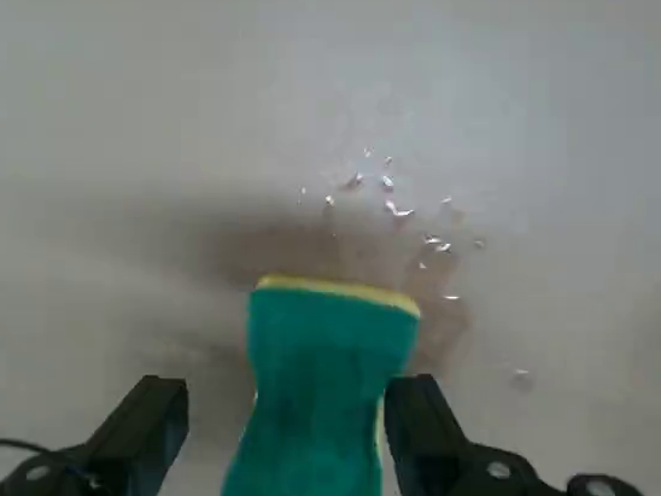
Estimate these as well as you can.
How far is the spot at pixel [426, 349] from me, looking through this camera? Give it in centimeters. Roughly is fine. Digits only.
22
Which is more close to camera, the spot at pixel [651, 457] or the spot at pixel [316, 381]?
spot at pixel [316, 381]
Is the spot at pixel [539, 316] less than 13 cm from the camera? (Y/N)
N.
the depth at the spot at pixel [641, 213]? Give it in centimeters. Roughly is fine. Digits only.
21
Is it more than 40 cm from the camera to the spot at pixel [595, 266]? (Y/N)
N.
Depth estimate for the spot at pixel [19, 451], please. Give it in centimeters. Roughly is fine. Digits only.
23
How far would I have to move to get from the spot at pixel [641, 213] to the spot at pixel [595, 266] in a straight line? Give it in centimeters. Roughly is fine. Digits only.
3
